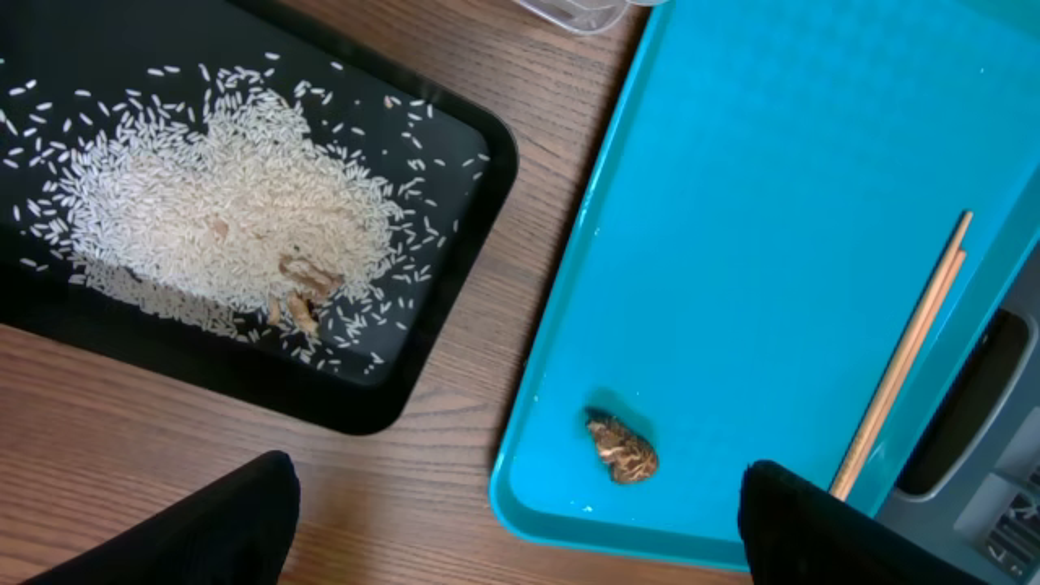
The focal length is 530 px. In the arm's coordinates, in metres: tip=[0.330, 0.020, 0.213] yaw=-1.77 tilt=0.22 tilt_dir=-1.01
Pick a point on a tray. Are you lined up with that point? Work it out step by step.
Tray: at (764, 212)
Spot straight below the gripper: (459, 241)
Error right in the image ≈ 0.186 m
Error up in the image ≈ 0.013 m
Image right, in the arm's axes = (cos(yaw), sin(yaw)) = (cos(-1.77), sin(-1.77)) = (-0.198, -0.980)
Image up, in the arm's axes = (-sin(yaw), cos(yaw)) = (0.980, -0.198)
Move = error right * image right + error up * image up = 0.186 * (-0.198, -0.980) + 0.013 * (0.980, -0.198) = (-0.024, -0.185) m
Goal = tip + move = (0.330, 0.020) + (-0.024, -0.185) = (0.306, -0.165) m
Distance to move = sqrt((-0.024)^2 + (-0.185)^2) = 0.187 m
Lined up (within 0.02 m)? 0.187 >= 0.02, so no
